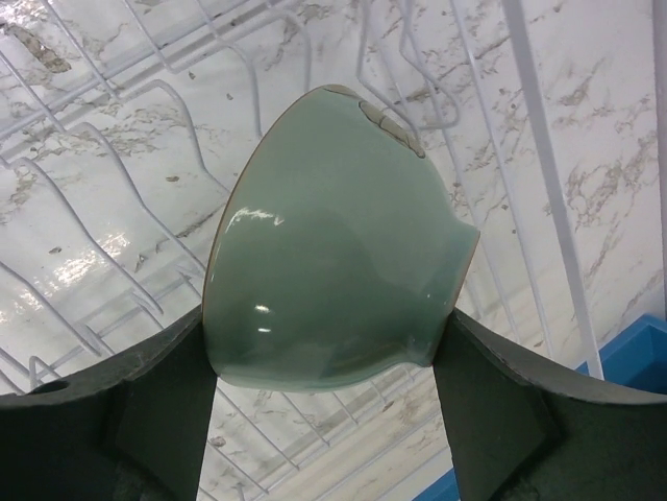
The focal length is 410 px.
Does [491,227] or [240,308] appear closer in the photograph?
[240,308]

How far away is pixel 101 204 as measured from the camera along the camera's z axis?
23.4 cm

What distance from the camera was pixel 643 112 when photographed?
1.175 ft

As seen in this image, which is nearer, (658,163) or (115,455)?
(115,455)

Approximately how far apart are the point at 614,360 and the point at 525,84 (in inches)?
13.40

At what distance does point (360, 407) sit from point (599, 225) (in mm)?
286

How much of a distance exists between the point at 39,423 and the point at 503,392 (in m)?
0.079

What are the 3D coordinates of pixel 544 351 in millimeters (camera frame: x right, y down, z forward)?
(225, 105, 427)

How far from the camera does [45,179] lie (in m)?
0.220

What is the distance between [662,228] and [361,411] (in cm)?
36.7

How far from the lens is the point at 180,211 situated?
0.822ft

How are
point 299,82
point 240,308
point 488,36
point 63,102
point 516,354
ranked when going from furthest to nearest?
point 488,36 → point 299,82 → point 63,102 → point 240,308 → point 516,354

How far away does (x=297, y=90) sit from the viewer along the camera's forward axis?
25.0cm

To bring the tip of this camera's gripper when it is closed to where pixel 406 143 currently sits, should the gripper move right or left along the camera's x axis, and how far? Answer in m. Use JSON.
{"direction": "right", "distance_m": 0.026}

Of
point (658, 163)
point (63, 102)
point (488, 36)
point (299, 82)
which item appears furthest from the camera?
point (658, 163)

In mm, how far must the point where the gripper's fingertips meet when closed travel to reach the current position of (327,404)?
225

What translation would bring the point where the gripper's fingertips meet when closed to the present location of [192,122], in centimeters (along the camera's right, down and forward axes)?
(-7.9, -9.6, 8.7)

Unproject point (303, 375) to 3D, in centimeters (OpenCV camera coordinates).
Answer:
(-0.8, 3.6, 12.0)

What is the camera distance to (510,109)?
30.9cm

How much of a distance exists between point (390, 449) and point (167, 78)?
0.365 meters

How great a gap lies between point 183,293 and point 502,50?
28.0 centimetres

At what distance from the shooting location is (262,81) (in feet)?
0.793

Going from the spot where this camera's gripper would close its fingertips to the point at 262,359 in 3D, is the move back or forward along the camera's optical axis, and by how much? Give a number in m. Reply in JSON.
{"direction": "back", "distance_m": 0.032}

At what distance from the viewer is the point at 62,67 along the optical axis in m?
0.206

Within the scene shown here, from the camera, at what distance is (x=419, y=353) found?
128mm

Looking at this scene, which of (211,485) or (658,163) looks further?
(658,163)

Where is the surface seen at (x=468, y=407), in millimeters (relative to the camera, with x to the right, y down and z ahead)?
(35, 40, 104)
